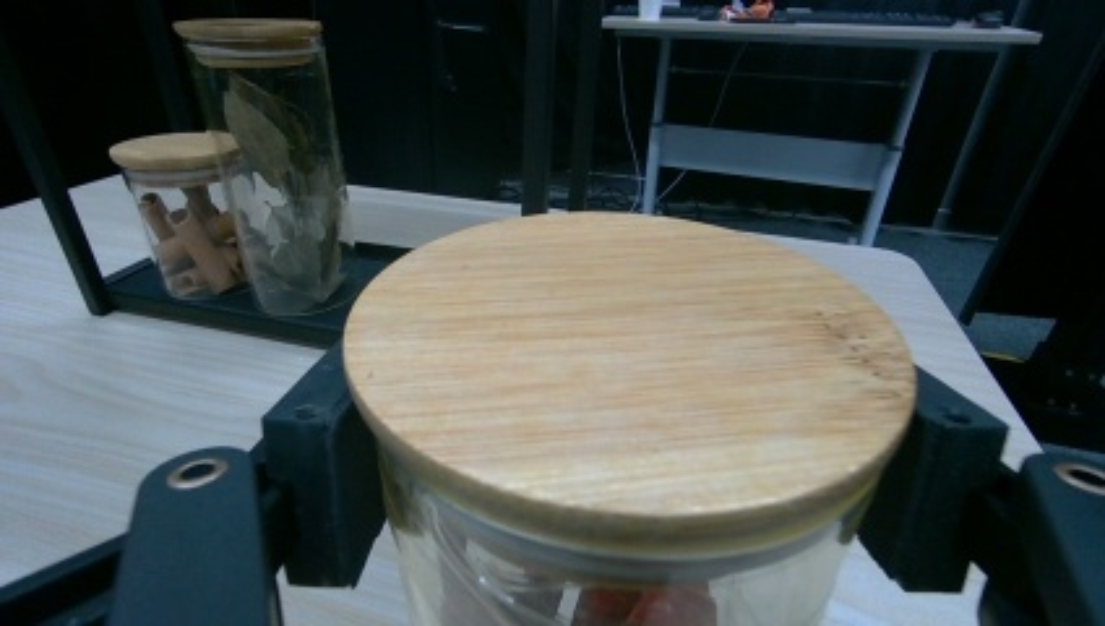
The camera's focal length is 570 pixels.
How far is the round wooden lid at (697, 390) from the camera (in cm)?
6.3
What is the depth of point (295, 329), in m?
0.332
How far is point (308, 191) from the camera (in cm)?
31.0
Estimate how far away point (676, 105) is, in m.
1.977
